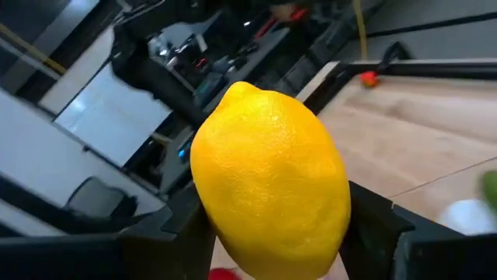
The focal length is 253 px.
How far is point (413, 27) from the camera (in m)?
2.203
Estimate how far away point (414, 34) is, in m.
2.122
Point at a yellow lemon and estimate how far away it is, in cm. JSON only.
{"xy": [268, 180], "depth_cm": 7.0}
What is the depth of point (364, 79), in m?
0.551
